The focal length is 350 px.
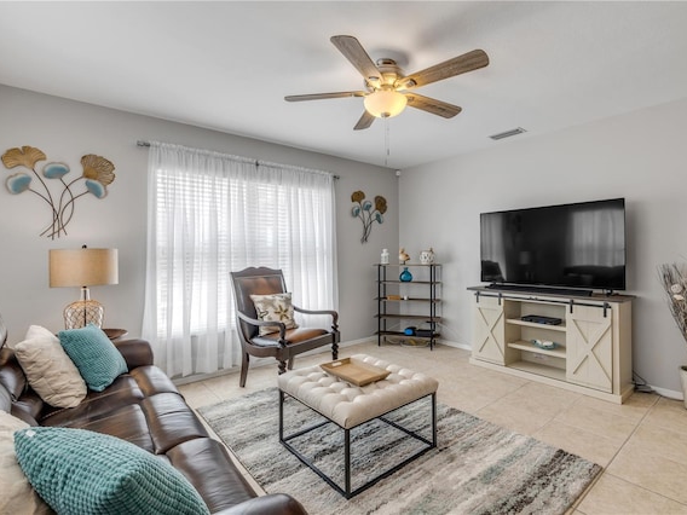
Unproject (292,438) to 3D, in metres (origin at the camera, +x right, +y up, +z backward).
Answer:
(-0.35, -1.23, -2.40)

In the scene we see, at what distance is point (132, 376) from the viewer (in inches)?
94.1

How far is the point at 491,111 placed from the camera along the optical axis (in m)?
3.15

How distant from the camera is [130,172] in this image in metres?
3.27

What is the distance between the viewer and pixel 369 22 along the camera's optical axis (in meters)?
1.95

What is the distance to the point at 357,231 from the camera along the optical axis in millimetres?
4914

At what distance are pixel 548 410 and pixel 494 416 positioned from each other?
49 centimetres

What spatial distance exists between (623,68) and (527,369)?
2.74 metres

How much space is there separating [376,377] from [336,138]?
2.73 m

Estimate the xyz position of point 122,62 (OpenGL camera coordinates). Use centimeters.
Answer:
(-148, 132, -242)

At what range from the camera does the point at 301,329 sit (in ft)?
11.4

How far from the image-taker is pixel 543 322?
3387 mm

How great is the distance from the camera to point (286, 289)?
154 inches

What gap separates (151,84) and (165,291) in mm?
1787

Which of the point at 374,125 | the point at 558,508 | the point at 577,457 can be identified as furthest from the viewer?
the point at 374,125

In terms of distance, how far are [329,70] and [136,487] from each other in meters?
2.51

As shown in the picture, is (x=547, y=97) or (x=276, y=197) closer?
(x=547, y=97)

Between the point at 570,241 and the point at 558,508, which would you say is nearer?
the point at 558,508

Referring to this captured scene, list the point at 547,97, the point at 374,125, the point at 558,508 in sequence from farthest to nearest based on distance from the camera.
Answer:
the point at 374,125 → the point at 547,97 → the point at 558,508

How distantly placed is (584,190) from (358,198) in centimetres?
267

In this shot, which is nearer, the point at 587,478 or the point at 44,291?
the point at 587,478

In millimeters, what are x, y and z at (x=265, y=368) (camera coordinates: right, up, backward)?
(-867, -1238, -3947)

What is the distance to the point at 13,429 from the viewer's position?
1.02 metres
